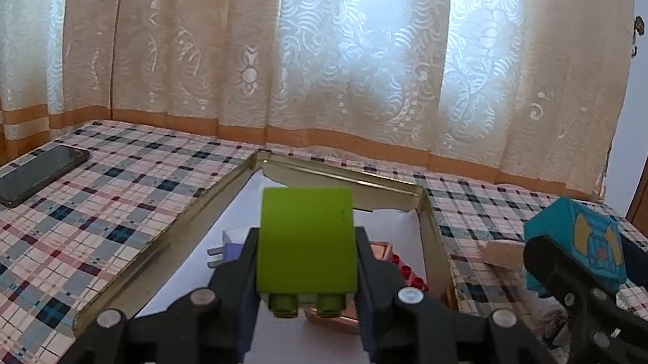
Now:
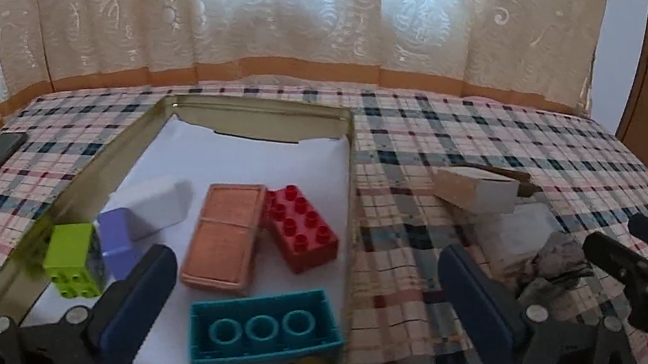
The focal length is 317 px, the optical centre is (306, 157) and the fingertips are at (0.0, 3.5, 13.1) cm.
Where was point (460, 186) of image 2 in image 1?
[509, 253]
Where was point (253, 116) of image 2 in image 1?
[332, 182]
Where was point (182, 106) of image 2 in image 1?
[269, 163]
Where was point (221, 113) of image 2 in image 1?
[301, 175]
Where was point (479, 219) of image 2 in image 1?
[521, 281]
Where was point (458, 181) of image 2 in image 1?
[508, 248]
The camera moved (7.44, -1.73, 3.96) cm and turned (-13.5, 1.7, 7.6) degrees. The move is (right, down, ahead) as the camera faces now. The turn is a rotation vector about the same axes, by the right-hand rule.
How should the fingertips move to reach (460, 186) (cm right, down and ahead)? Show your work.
Match in image 1: (509, 253)
Lens distortion: too large to triangulate
Depth ≈ 22.1 cm
Right of the camera ≈ 11.8 cm
Down from the camera ≈ 2.3 cm
Offset = (right, down, depth) − fingertips = (11.8, 2.3, 22.1) − (0.0, 3.5, 13.1) = (11.8, -1.2, 9.0) cm
If I closed now, would that point be between the fingertips? no
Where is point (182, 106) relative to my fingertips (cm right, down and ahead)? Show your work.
Match in image 1: (269, 163)
Lens distortion: too large to triangulate
Depth ≈ 31.6 cm
Right of the camera ≈ -13.2 cm
Down from the camera ≈ -5.4 cm
Offset = (right, down, depth) − fingertips = (-13.2, -5.4, 31.6) − (0.0, 3.5, 13.1) = (-13.2, -8.9, 18.5) cm
If I closed now, would that point be between the fingertips? no
